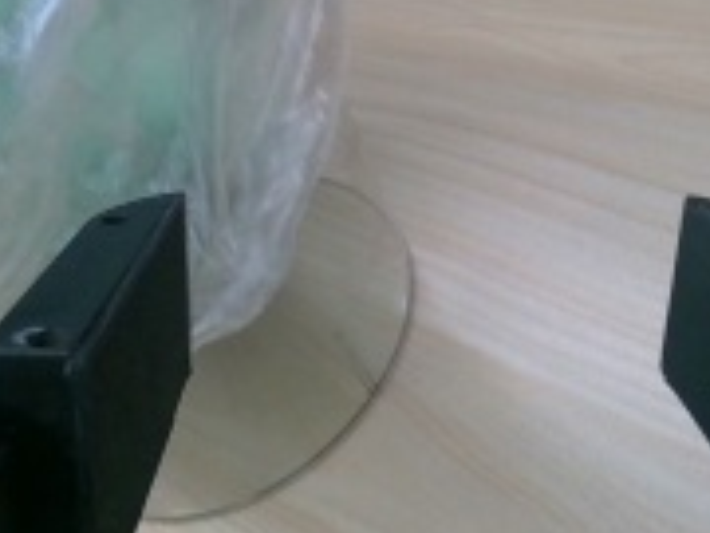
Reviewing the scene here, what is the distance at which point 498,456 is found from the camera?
0.789 feet

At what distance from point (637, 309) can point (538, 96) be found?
0.338 feet

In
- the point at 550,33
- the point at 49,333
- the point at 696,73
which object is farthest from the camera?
the point at 550,33

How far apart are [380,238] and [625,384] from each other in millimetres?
103

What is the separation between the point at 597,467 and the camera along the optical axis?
0.749ft

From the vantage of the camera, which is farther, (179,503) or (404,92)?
(404,92)

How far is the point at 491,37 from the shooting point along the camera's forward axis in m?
0.352

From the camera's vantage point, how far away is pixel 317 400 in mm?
275

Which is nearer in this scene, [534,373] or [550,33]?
[534,373]

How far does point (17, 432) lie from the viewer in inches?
2.82

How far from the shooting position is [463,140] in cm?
32.1

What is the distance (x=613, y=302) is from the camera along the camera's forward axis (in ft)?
0.839

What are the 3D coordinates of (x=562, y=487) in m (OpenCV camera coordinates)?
(0.054, 0.057, 0.229)

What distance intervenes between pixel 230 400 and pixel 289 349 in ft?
0.084

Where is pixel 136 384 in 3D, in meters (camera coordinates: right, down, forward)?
(-0.021, 0.011, 0.085)

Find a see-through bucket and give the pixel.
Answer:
[289,400]

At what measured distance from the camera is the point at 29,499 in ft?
0.241

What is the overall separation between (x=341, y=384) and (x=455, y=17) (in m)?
0.180
